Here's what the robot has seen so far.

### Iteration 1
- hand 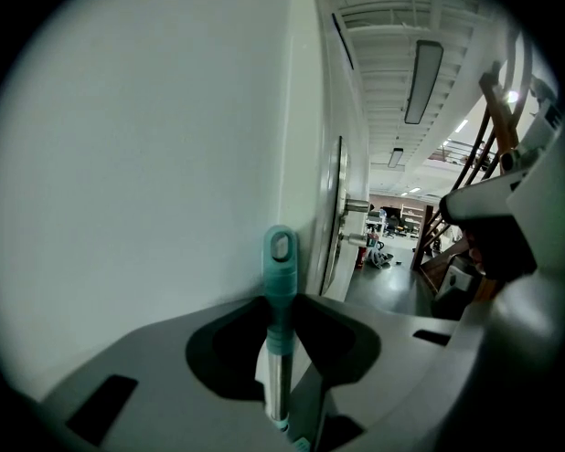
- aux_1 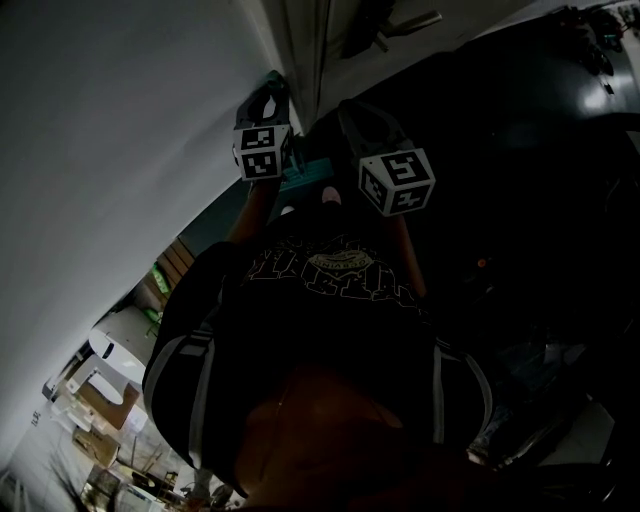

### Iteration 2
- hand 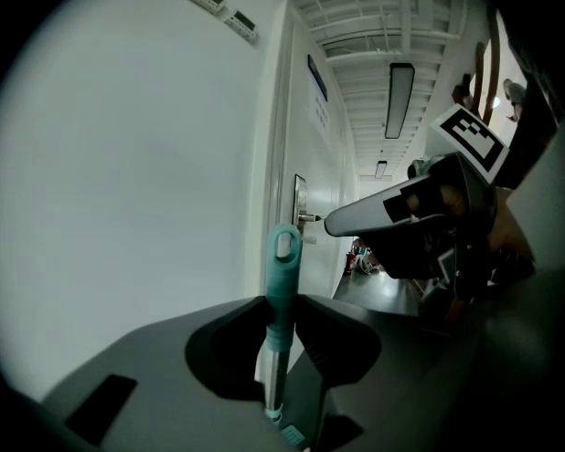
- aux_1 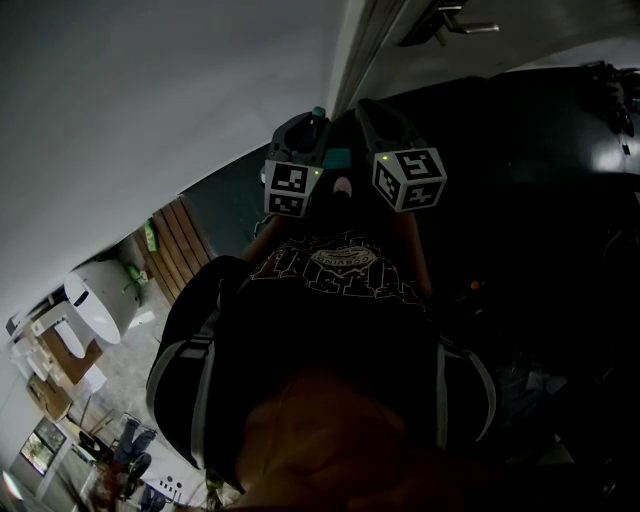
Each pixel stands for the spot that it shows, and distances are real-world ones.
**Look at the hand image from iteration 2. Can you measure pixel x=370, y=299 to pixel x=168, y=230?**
89.3 inches.

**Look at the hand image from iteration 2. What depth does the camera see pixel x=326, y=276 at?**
37.9 inches.

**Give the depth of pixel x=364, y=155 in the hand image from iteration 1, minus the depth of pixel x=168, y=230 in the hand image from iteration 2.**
23.0 inches.

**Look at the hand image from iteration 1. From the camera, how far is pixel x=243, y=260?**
3.8 inches.

